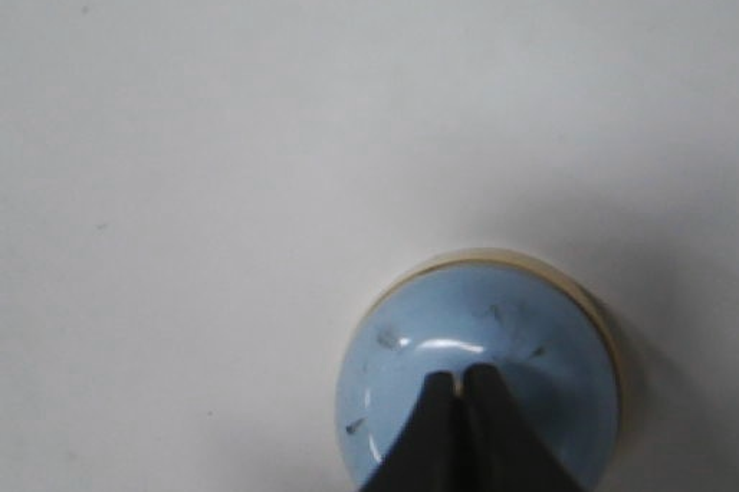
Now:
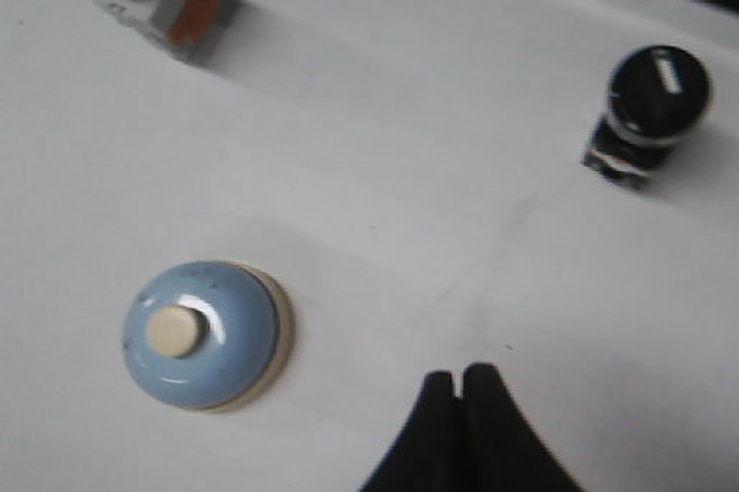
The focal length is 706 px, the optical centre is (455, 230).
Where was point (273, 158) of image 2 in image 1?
[628, 47]
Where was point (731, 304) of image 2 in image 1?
out of view
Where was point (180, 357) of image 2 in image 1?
hidden
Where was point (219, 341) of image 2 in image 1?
hidden
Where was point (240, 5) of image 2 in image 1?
out of view
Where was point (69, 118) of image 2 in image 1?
out of view
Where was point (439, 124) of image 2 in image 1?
out of view
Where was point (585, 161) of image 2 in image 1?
out of view
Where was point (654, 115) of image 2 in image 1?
out of view
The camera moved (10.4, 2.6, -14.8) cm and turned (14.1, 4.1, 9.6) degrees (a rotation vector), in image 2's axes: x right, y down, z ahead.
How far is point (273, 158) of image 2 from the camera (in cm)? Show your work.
Same point in image 1: (628, 47)
Lens distortion: small
With the camera's turn undone = (628, 47) rotated by (-14.1, -4.1, -9.6) degrees = (553, 205)
Parallax in x = 553 − 273 = 280 px
Pixels from centre = 553 − 455 = 98 px
Depth = (focal length × move right − pixels from centre × move ahead) ÷ parallax = (706 × 10.4 − 98 × (-14.8)) ÷ 280 = (7342.4 − (-1450.4)) ÷ 280 = 8792.8 ÷ 280 = 31.4 cm
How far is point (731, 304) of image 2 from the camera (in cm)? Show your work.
Same point in image 1: out of view, so can't triangulate
Depth ≈ 29.5 cm
